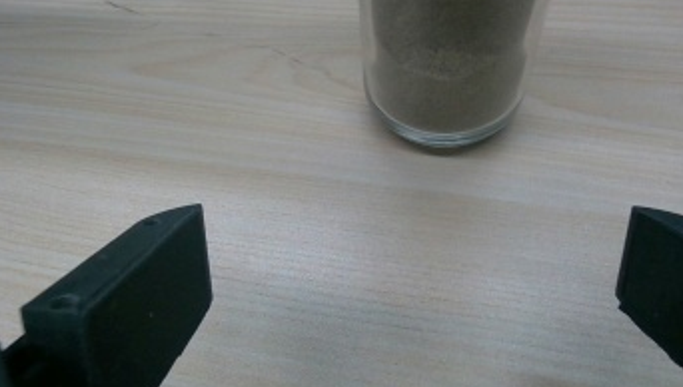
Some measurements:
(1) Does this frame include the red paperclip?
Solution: No.
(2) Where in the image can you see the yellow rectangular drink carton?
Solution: No yellow rectangular drink carton in view, so I can't say.
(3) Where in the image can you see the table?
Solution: x=252, y=150
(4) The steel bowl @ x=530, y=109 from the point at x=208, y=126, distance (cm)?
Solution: I don't see the steel bowl anywhere in the frame.
